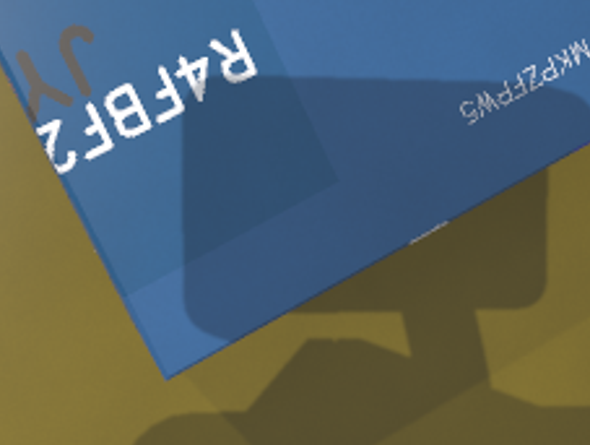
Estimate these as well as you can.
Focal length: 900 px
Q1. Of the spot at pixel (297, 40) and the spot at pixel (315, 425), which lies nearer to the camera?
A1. the spot at pixel (297, 40)

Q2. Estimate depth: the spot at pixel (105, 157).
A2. 13.5 centimetres

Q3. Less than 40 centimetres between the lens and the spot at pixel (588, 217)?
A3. yes

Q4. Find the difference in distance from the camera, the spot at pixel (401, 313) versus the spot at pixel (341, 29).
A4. 6.0 centimetres

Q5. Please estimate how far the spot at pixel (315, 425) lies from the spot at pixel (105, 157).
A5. 9.1 centimetres

